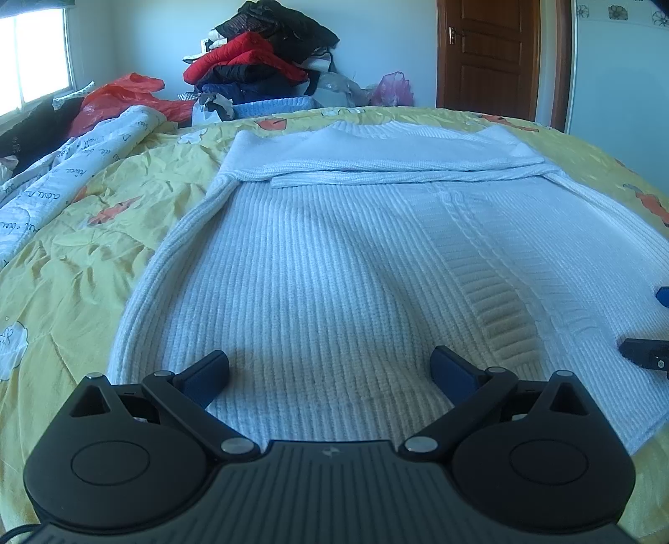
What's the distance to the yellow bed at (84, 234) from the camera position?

26.2cm.

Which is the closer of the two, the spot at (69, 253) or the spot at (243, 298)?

The spot at (243, 298).

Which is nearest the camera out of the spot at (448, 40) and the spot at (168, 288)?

The spot at (168, 288).

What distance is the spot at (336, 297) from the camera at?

17.0cm.

